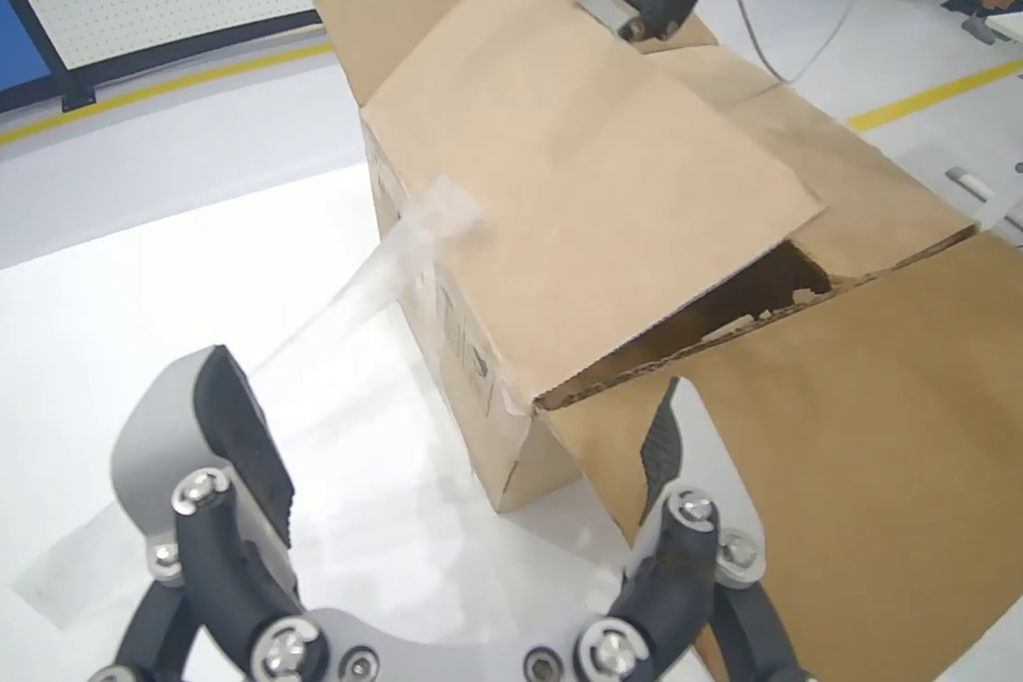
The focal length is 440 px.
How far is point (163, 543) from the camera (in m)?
0.076
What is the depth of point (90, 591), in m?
0.272
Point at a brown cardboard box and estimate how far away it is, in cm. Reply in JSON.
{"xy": [920, 341], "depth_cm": 16.6}
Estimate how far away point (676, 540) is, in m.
0.082
